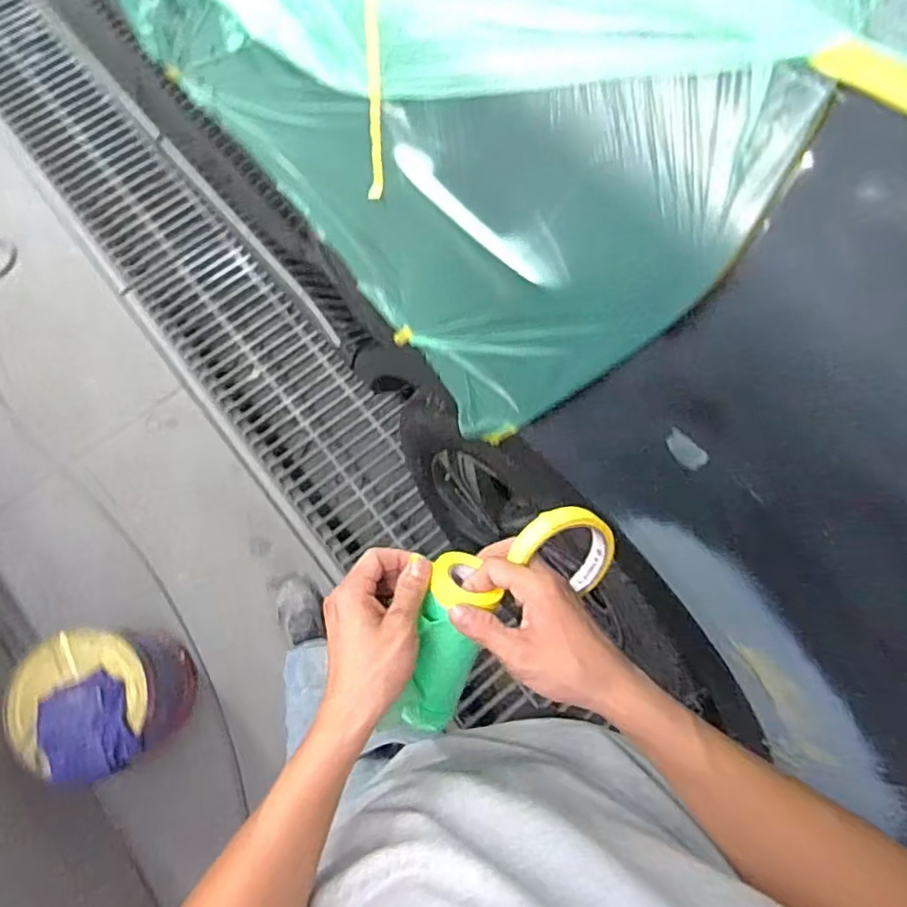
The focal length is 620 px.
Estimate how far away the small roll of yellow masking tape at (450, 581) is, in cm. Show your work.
Endpoints: (429, 591), (503, 591)
Physical size ≈ 6.0 cm
Size in the image = 503 − 429 = 74 px
Distance = focal length × physical size / size in the image = 620 × 6.0 / 74 = 50.3 cm
